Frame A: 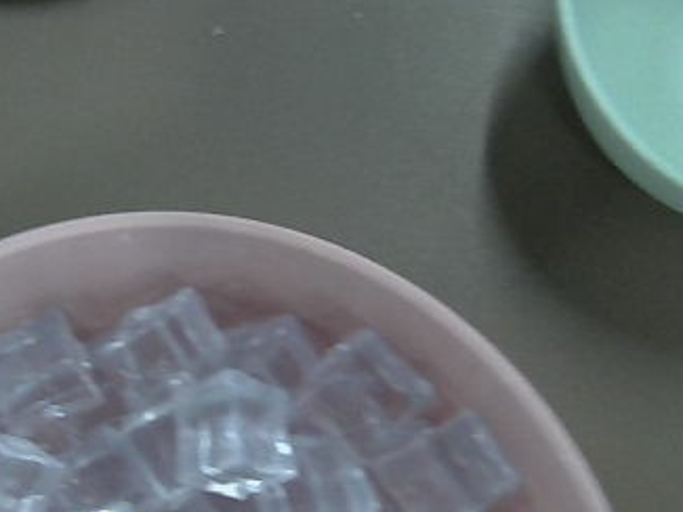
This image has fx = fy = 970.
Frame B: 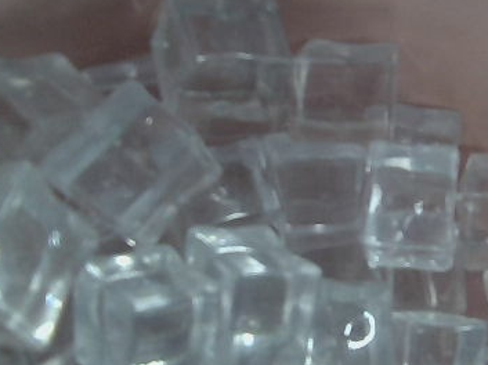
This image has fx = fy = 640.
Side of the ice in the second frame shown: right.
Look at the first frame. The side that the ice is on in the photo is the left.
